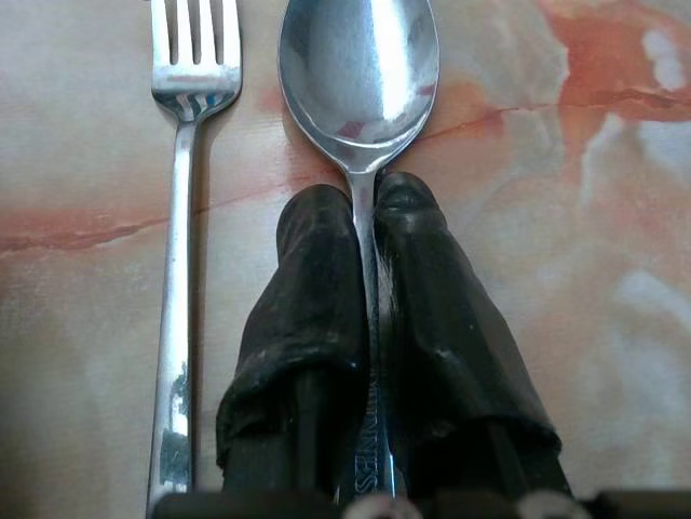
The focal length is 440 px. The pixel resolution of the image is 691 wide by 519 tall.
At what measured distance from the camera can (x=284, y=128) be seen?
0.11m

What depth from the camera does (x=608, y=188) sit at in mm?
112

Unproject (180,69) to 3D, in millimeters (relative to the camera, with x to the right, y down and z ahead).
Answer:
(-43, -49, 113)

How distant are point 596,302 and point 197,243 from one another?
0.09 m

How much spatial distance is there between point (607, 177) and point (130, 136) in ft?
0.40

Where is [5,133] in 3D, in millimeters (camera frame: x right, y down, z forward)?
(-80, -29, 102)

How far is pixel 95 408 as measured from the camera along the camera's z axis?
83mm

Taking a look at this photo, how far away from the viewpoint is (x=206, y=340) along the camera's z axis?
0.318ft

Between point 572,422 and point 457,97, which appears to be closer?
point 572,422

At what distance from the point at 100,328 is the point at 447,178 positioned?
87 mm

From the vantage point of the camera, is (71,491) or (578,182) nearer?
(71,491)

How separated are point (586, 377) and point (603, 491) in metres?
0.04

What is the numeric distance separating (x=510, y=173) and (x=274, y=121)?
0.06m

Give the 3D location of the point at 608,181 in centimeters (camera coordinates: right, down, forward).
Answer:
(6.9, -2.0, 11.3)

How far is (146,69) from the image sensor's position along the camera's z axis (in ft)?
0.35

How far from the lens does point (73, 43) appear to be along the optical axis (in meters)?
0.11

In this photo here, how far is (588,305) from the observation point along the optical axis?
10.0 cm

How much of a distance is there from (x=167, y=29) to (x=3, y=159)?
2.01 inches

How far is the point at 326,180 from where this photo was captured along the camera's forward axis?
109 mm

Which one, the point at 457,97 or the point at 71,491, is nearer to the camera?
the point at 71,491

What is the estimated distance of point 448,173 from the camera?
0.367 ft
